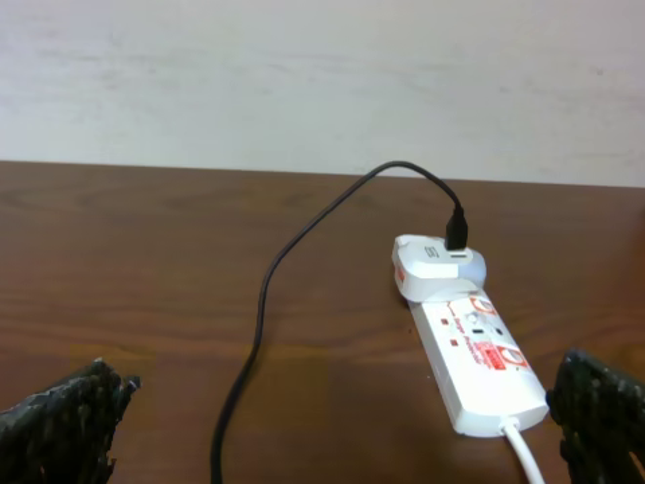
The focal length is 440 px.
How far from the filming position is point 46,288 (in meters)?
0.377

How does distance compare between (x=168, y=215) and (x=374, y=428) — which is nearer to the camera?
(x=374, y=428)

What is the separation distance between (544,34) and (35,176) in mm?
677

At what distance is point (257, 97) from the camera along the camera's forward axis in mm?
571

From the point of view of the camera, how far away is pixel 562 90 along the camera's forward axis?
1.921ft

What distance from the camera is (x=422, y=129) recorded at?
606 millimetres

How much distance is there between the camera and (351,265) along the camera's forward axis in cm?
43.8

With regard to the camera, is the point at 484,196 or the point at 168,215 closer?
the point at 168,215

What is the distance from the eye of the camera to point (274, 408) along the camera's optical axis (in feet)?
0.956

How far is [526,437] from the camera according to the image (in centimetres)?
28.1

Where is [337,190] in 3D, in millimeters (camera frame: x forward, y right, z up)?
(586, 21, 70)

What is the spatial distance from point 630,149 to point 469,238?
342mm

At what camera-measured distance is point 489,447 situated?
276 mm

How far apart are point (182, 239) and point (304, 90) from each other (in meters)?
0.257

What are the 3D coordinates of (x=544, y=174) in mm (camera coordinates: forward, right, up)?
(651, 334, 102)

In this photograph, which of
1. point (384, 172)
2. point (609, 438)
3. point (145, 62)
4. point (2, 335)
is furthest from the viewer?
point (384, 172)

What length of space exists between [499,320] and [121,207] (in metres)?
0.420

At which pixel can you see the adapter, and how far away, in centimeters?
[427,262], 34.8 centimeters
